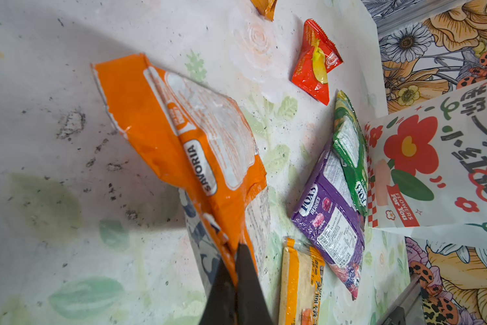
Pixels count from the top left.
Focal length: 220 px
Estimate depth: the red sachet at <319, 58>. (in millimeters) around 309 millimeters
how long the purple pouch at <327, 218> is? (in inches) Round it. around 6 inches
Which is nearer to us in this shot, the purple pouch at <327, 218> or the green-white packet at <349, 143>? the purple pouch
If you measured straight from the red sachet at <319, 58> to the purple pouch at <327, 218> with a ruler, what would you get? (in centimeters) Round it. around 20 centimeters
